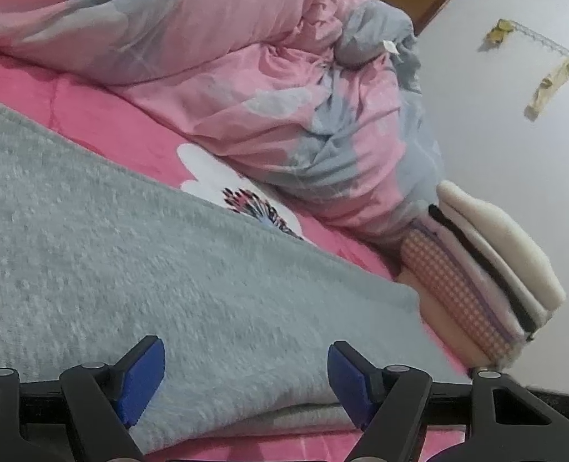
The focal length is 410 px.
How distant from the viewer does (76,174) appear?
0.714 feet

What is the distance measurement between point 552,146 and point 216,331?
1.784 meters

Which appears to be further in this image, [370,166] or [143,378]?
[370,166]

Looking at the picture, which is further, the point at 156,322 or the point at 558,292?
the point at 558,292

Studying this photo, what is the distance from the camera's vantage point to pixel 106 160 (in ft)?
0.815

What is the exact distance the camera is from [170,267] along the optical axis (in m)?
0.220

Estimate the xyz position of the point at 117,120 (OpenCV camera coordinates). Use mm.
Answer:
(-162, -111, 378)

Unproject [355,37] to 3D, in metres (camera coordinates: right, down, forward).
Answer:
(0.127, -0.335, 0.663)

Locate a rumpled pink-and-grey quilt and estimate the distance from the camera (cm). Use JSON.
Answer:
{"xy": [145, 14], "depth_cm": 36.0}

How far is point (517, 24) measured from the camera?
67.00 inches

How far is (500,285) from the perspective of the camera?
62.6 centimetres

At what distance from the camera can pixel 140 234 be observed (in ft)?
0.738

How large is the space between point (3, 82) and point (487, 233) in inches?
27.64

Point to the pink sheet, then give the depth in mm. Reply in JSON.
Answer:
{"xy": [112, 130], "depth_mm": 356}

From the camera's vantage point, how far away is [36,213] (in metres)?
0.166

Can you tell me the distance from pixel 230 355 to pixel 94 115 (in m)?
0.270

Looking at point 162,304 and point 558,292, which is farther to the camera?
point 558,292

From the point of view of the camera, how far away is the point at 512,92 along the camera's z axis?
165.5 cm

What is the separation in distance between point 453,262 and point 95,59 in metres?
0.628
